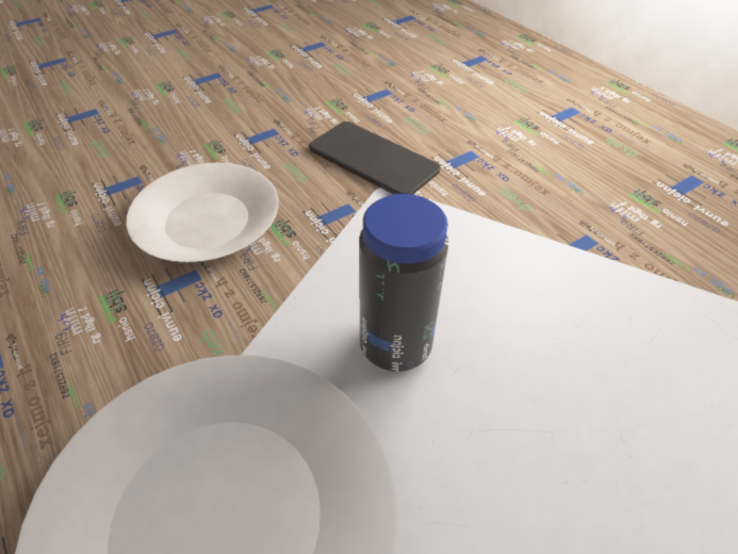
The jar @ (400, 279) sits 37.4 cm from the camera.
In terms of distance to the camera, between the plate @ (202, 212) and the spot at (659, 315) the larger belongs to the plate @ (202, 212).
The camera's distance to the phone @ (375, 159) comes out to 65.0 cm.
